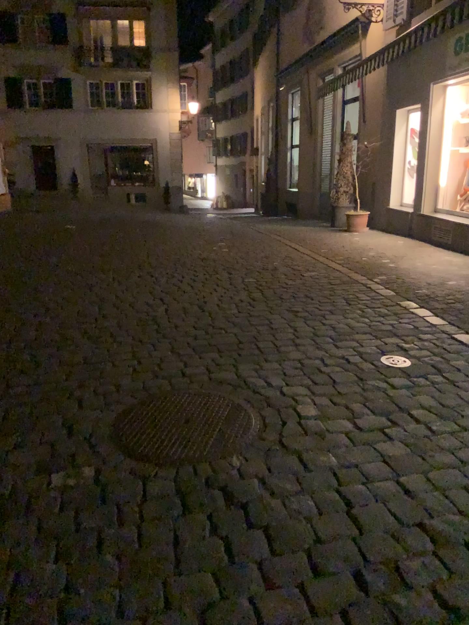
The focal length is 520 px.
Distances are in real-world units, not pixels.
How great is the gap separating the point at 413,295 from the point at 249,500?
135 inches

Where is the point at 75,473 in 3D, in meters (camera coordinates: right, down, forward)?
(-0.66, 0.70, 2.15)

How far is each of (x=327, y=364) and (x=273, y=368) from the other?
37cm

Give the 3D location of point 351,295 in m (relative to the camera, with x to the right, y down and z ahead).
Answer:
(1.14, -0.10, 4.96)

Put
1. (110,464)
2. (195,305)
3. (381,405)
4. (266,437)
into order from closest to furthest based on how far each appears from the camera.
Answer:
(110,464) < (266,437) < (381,405) < (195,305)

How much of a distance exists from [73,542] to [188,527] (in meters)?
0.40

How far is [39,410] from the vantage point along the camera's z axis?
2693 millimetres

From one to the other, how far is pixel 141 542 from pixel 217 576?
0.30 m

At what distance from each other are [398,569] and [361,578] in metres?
0.13

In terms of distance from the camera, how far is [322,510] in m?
1.96

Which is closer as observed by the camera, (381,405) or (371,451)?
(371,451)

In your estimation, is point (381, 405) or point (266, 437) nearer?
point (266, 437)

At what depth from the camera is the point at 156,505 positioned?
1979mm

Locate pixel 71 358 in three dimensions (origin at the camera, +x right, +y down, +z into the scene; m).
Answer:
(-1.06, 0.35, 3.37)

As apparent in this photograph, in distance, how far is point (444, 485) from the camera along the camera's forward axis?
210 centimetres

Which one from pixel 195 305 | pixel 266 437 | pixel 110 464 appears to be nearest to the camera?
pixel 110 464

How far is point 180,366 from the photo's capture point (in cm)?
327

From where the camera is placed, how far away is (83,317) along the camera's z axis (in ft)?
14.0

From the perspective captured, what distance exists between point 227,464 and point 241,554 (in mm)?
493

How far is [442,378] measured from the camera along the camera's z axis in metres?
3.15

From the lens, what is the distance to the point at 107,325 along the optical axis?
161 inches

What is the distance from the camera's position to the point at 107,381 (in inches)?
120

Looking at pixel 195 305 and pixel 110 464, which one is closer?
pixel 110 464
